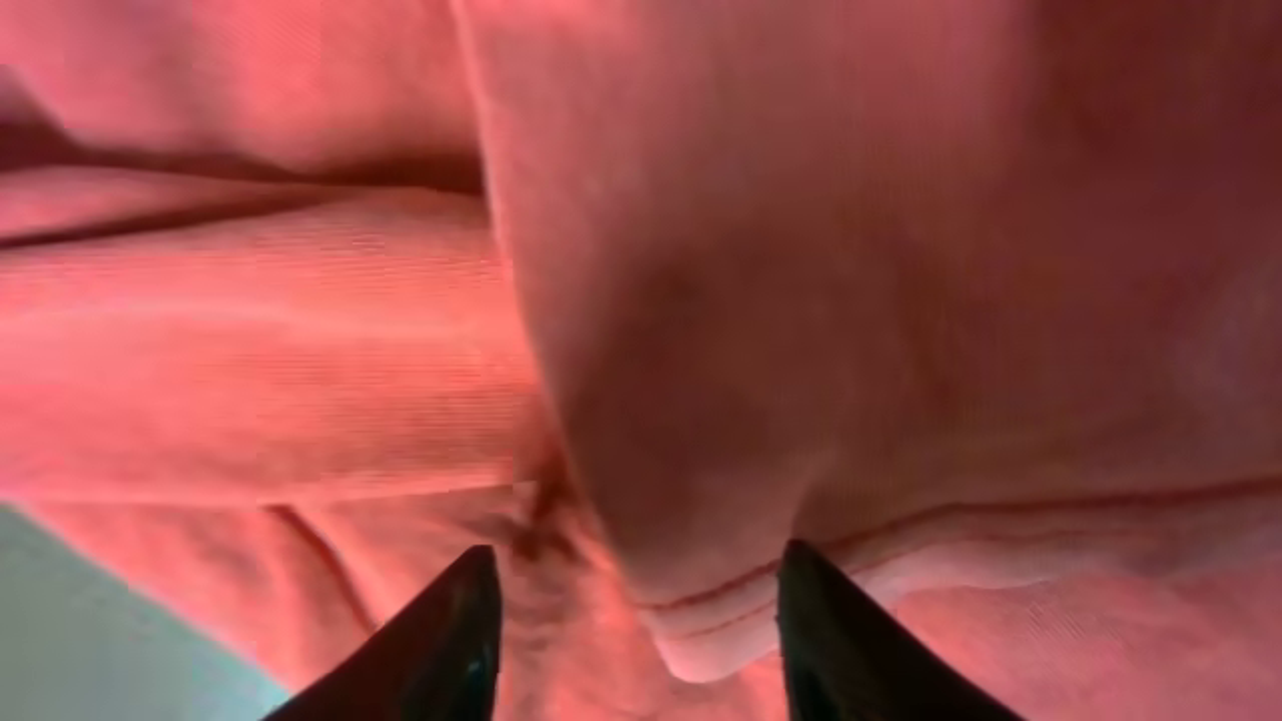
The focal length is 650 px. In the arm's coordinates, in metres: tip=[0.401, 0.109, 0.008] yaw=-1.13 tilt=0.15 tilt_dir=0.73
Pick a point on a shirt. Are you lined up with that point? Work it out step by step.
Shirt: at (724, 599)
Going straight down, the gripper lands at: (639, 532)
Error right in the image ≈ 0.015 m
Error up in the image ≈ -0.013 m
Image right, in the arm's axes = (cos(yaw), sin(yaw)) = (cos(-1.13), sin(-1.13)) = (0.427, -0.904)
Image up, in the arm's axes = (-sin(yaw), cos(yaw)) = (0.904, 0.427)
Move = error right * image right + error up * image up = 0.015 * (0.427, -0.904) + (-0.013) * (0.904, 0.427) = (-0.005, -0.019) m
Target = tip + move = (0.401, 0.109) + (-0.005, -0.019) = (0.396, 0.090) m
Distance to move = sqrt((-0.005)^2 + (-0.019)^2) = 0.01965 m
Lined up (within 0.02 m)? 0.01965 < 0.02, so yes
